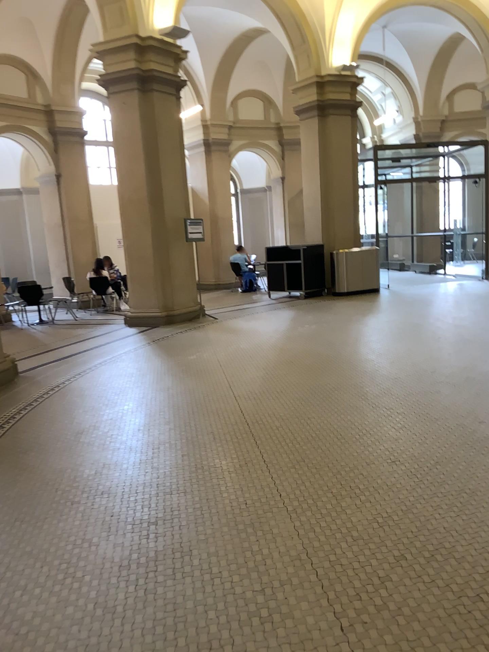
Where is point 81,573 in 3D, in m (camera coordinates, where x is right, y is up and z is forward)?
(-0.72, -1.09, 2.37)

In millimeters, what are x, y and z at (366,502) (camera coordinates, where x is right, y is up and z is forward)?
(628, -919, 2805)

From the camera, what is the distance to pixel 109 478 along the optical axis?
331cm

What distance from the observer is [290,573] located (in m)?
2.26

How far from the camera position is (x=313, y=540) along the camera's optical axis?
8.17ft

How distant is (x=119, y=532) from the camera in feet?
8.79

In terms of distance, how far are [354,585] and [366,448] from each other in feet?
4.58

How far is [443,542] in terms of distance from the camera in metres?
2.40

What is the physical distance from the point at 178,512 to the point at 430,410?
221 cm

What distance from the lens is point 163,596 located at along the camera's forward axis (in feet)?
7.15

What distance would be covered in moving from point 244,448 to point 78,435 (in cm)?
134

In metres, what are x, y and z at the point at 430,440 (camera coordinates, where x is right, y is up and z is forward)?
(1.21, -0.76, 3.54)

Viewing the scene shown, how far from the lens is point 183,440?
3844 mm

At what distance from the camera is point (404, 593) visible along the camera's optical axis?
2.09 meters

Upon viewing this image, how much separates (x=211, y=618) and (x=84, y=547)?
0.84 m

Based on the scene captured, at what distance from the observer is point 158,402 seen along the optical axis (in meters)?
4.75
